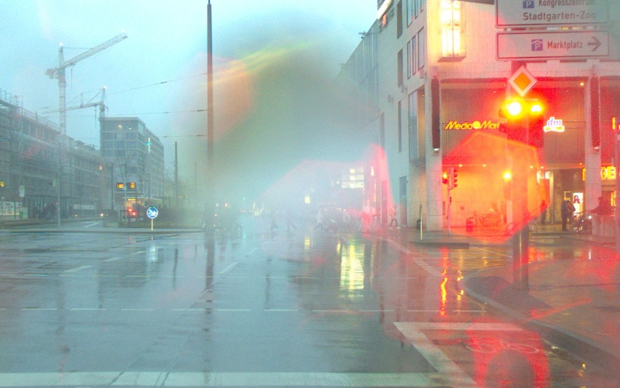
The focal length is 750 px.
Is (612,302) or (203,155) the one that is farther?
(203,155)

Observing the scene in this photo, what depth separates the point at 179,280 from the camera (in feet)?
138

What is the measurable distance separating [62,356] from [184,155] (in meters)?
35.2

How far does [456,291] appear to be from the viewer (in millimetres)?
13813

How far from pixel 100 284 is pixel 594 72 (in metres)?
32.8

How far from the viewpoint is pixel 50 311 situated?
418 inches

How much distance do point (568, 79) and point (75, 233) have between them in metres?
31.6

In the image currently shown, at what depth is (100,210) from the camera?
136ft

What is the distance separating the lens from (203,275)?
139 ft

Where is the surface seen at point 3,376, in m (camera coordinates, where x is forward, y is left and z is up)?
(6.65, 2.74, -1.55)

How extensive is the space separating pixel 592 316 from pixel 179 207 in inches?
1341

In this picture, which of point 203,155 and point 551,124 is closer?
point 203,155

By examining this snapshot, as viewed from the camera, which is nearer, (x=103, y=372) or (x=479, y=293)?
(x=103, y=372)

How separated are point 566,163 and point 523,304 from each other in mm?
44034

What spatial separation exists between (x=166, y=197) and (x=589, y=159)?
26.9m

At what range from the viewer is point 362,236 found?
5990 cm

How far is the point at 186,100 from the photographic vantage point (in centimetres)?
4214

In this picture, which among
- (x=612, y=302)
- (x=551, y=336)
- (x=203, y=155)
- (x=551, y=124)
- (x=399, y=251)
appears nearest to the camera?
(x=551, y=336)

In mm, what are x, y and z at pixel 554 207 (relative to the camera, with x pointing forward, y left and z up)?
(56149, -18144, -968)

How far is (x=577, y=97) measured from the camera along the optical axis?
51915 mm

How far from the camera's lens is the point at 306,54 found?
59.1 meters

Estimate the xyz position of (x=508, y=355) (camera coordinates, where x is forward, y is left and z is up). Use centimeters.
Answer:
(777, -205, -159)

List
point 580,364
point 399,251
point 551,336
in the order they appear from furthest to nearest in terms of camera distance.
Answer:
point 399,251 > point 551,336 > point 580,364
